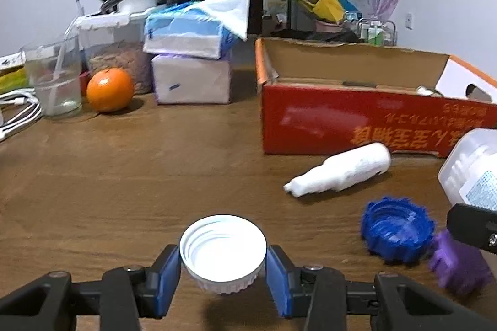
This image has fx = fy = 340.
### Relative to the photo, should the white bottle at (349,168) be pushed down or up so it arrives at the white lid at (222,248)?
down

### Which way must the white bottle at (349,168) move to be centred horizontally in the photo, right or left?
left

### The white bottle at (349,168) is where the white lid at (222,248) needs to go. Does it have to move closer to the camera or farther from the camera?
farther

### Is the white bottle at (349,168) too wide for gripper fingers that max out at 5 centimeters? (Y/N)
N

### The white bottle at (349,168) is the destination. Which way should the white lid at (222,248) be pushed: left or right?
right

